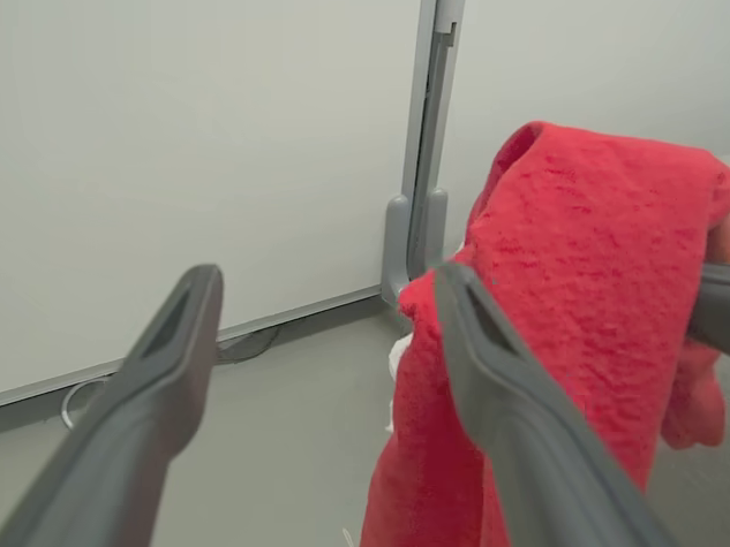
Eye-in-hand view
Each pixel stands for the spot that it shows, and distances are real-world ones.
est. distance pixel (205, 12) to pixel (78, 146) ... 8.4 in.
est. distance pixel (220, 500) to pixel (240, 424) ... 5.0 in.
est. distance pixel (420, 379) to pixel (499, 204) ... 2.5 in.
nearer the camera, pixel (420, 379) or pixel (220, 500) ... Pixel (420, 379).
deeper of pixel (240, 424) and pixel (78, 146) ... Pixel (240, 424).
estimated depth of pixel (283, 210) ... 31.8 in.
pixel (205, 12) camera distance ... 24.5 in.
pixel (499, 204) depth from viewpoint ... 7.0 in.
